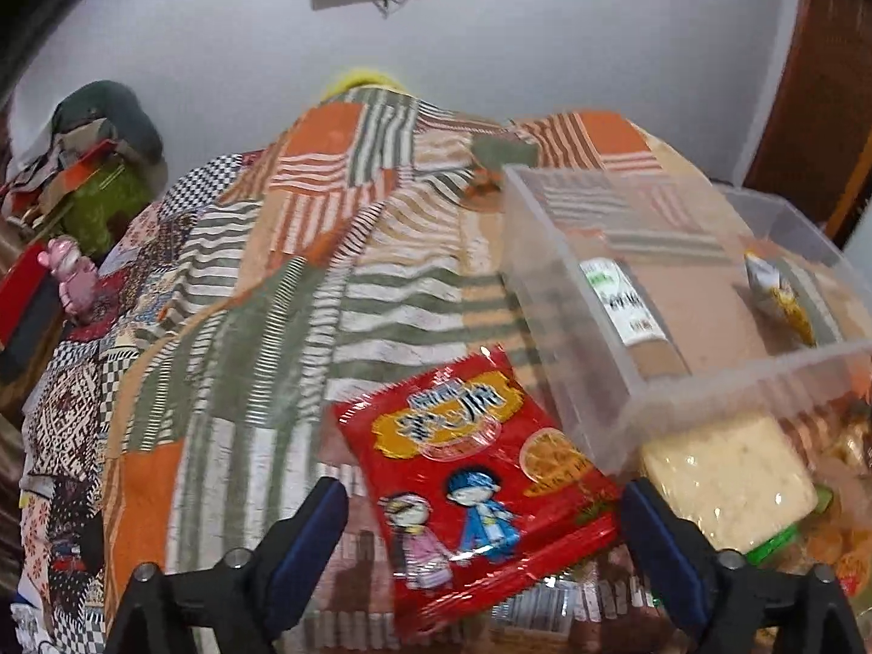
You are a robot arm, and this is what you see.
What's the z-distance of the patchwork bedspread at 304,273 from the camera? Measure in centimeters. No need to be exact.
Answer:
23 centimeters
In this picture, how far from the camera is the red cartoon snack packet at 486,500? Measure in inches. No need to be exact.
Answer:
5 inches
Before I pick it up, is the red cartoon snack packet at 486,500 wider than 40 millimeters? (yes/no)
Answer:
Yes
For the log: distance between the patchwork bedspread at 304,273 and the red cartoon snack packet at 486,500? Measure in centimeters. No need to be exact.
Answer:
20 centimeters
